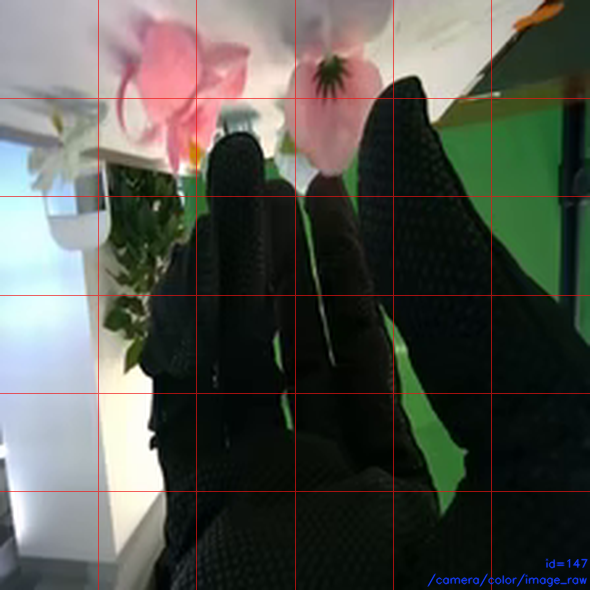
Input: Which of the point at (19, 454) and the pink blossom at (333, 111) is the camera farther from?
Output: point at (19, 454)
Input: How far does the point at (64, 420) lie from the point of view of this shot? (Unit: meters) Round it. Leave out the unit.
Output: 2.4
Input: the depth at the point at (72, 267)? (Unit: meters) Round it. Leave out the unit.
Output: 2.2
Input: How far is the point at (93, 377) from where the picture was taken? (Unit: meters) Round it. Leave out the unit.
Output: 2.3
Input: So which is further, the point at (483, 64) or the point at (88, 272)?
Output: point at (88, 272)
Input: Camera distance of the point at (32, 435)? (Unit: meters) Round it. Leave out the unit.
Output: 2.4
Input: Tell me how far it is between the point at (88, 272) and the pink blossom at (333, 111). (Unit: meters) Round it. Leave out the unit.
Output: 2.7
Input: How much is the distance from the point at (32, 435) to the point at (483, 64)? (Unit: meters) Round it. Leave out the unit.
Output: 3.3
